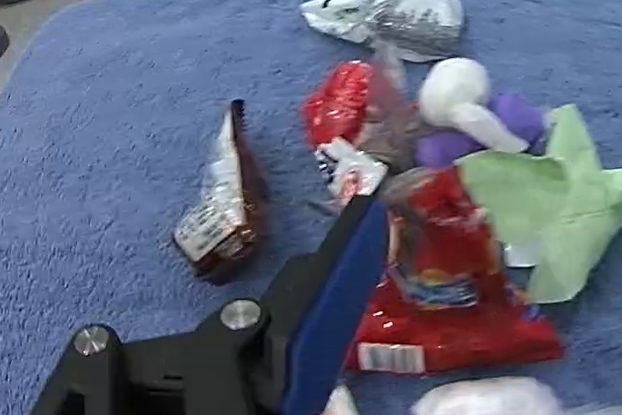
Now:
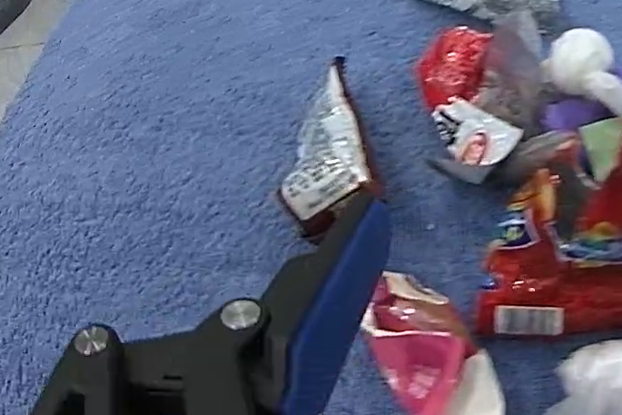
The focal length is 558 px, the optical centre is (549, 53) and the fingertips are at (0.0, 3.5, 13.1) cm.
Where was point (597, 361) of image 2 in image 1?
[443, 403]
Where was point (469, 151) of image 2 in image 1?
[345, 189]
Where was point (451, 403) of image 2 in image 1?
out of view
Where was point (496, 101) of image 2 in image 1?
[378, 136]
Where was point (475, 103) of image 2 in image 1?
[355, 141]
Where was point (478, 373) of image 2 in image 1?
[339, 408]
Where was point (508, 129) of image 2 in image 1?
[376, 167]
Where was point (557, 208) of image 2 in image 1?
[399, 250]
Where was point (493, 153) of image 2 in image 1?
[364, 192]
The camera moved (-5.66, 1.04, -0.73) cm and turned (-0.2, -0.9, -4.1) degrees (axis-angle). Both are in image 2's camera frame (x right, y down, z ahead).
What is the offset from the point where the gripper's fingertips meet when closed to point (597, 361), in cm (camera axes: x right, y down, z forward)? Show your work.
Same point in image 1: (443, 403)
Lens distortion: too large to triangulate
Estimated depth ≈ 16.3 cm
Right of the camera ≈ 1.6 cm
Down from the camera ≈ 10.2 cm
From the fingertips = (right, down, depth) − fingertips = (1.6, 10.2, 16.3) − (0.0, 3.5, 13.1) = (1.6, 6.7, 3.2) cm
If I closed now, would that point be between the fingertips? no
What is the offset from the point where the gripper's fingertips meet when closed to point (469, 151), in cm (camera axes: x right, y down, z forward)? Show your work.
Same point in image 1: (345, 189)
Lens distortion: too large to triangulate
Estimated depth ≈ 24.0 cm
Right of the camera = (x − centre x) × depth / focal length = (469 − 549) × 24.0 / 558 = -3.4 cm
Down from the camera = (y − centre y) × depth / focal length = (151 − 53) × 24.0 / 558 = 4.2 cm
From the fingertips = (right, down, depth) − fingertips = (-3.4, 4.2, 24.0) − (0.0, 3.5, 13.1) = (-3.4, 0.7, 10.9) cm
If I closed now, would that point be between the fingertips? no
